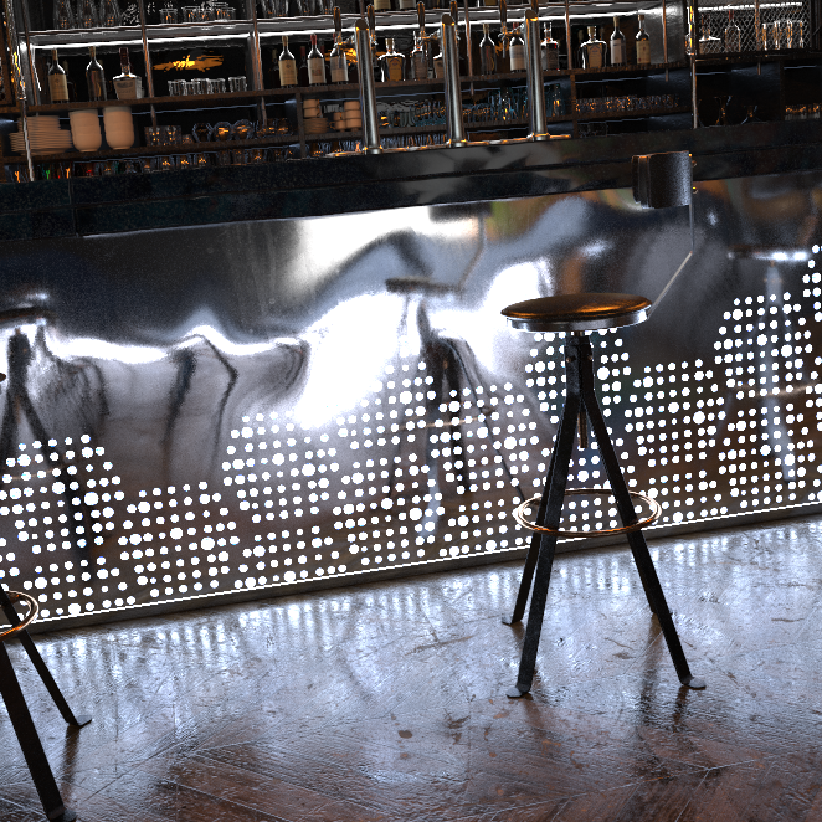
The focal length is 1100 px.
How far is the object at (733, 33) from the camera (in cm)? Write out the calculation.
Opposite edges: (732, 8), (732, 53)
Physical size ≈ 25.7 cm
Size in pixels = 53 - 8 = 45 px
Distance from the camera = focal length × physical size / size in pixels = 1100 × 25.7 / 45 = 628.2 cm
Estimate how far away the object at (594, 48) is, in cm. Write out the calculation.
Opposite edges: (593, 26), (592, 69)
Physical size ≈ 24.6 cm
Size in pixels = √((593 - 592)² + (69 - 26)²) = 43 px
Distance from the camera = focal length × physical size / size in pixels = 1100 × 24.6 / 43 = 629.3 cm
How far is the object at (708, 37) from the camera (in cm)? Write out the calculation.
Opposite edges: (707, 14), (710, 55)
Physical size ≈ 23.4 cm
Size in pixels = √((710 - 707)² + (55 - 14)²) = 41 px
Distance from the camera = focal length × physical size / size in pixels = 1100 × 23.4 / 41 = 627.8 cm
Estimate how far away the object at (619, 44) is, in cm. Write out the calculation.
Opposite edges: (616, 16), (618, 66)
Physical size ≈ 28.6 cm
Size in pixels = √((618 - 616)² + (66 - 16)²) = 50 px
Distance from the camera = focal length × physical size / size in pixels = 1100 × 28.6 / 50 = 629.2 cm
